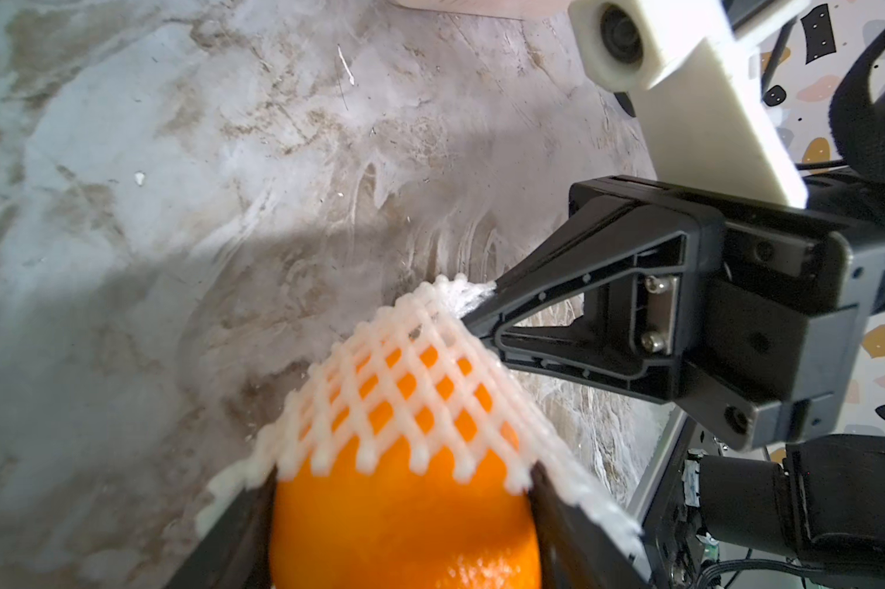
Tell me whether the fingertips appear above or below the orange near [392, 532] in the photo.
above

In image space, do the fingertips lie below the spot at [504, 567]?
no

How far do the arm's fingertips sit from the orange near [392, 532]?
around 2.5 centimeters

